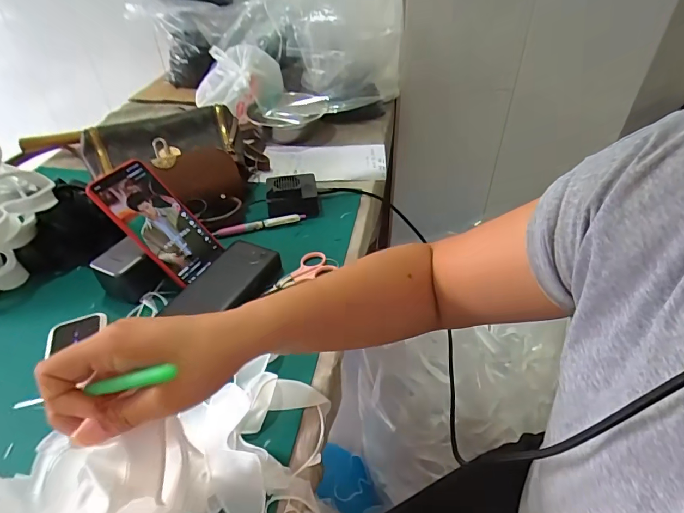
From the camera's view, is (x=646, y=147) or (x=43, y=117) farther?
(x=43, y=117)

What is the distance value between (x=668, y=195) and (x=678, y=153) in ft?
0.08

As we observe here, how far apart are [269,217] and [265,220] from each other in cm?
1.0

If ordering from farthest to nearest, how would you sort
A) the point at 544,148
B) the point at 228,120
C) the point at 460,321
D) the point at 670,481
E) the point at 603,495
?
the point at 228,120
the point at 544,148
the point at 460,321
the point at 603,495
the point at 670,481

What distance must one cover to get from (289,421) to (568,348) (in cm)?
24.4

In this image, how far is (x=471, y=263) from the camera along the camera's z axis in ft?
1.17

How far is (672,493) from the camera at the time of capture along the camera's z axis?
0.20 m

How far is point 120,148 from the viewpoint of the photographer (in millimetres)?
632

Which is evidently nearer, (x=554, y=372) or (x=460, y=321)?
(x=460, y=321)

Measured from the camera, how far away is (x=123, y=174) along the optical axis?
49.5 cm

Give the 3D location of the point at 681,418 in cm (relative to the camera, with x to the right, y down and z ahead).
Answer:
(16.1, 7.7, 19.5)

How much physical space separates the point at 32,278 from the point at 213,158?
0.29 meters

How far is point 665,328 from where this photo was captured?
0.696ft

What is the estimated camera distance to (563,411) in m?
0.28

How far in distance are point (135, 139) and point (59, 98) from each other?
1237mm

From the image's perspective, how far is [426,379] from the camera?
0.77m

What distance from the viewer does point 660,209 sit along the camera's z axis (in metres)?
0.22

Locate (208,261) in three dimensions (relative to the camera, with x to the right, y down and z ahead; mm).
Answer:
(-172, 6, 528)

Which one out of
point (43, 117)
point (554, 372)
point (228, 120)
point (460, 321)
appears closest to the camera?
point (460, 321)

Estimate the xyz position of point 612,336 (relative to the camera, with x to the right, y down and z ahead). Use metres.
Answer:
(0.162, 0.048, 0.246)

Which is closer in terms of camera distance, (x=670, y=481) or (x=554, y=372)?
(x=670, y=481)

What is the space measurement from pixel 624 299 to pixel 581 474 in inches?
4.27

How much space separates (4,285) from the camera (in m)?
0.52
